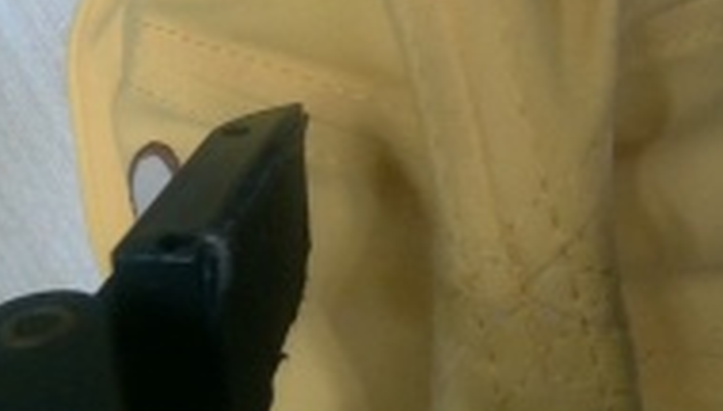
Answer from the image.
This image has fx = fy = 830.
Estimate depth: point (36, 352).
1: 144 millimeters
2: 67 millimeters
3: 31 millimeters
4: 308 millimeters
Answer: 2
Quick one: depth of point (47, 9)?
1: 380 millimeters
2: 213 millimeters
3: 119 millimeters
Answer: 2
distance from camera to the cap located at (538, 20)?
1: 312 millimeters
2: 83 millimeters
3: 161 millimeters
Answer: 2
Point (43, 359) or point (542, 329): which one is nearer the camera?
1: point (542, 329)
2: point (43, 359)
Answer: 2
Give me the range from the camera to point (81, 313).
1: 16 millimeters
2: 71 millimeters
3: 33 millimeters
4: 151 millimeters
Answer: 2
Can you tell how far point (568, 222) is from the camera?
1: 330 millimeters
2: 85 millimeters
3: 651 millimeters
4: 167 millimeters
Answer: 2
